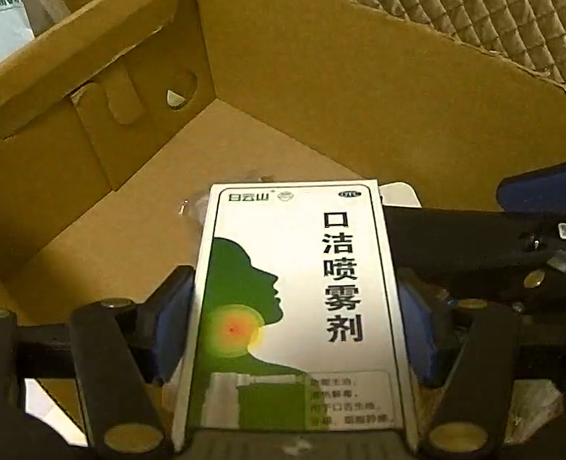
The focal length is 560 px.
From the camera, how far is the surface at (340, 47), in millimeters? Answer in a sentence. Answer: The surface at (340, 47) has a depth from the camera of 274 mm.
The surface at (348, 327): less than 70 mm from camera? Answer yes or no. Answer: no
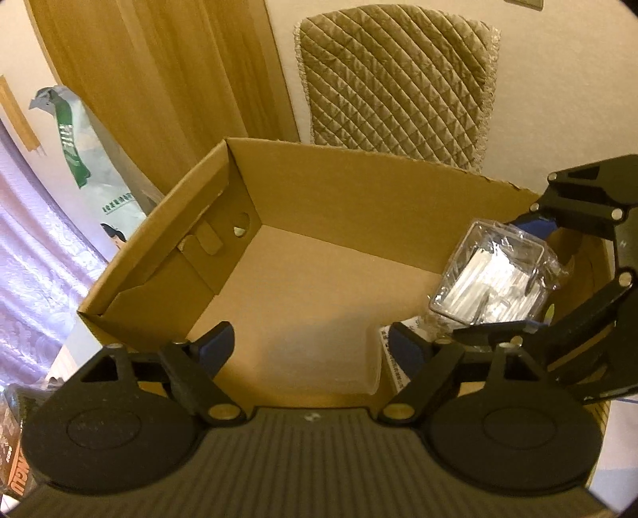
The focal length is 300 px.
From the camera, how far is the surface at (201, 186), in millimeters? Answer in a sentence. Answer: The surface at (201, 186) has a depth from the camera of 248 mm.
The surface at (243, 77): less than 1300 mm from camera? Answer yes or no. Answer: yes
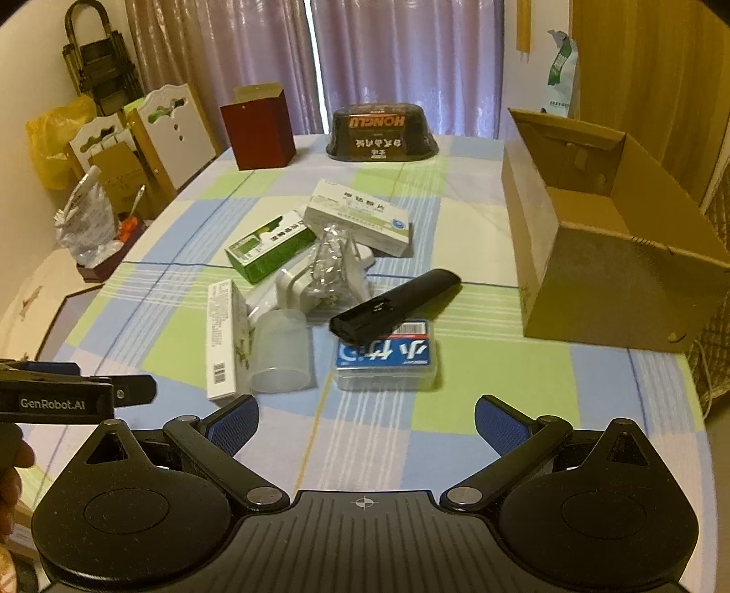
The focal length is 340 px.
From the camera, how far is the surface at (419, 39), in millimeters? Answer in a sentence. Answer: The surface at (419, 39) has a depth from the camera of 1056 mm.
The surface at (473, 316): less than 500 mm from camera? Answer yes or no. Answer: yes
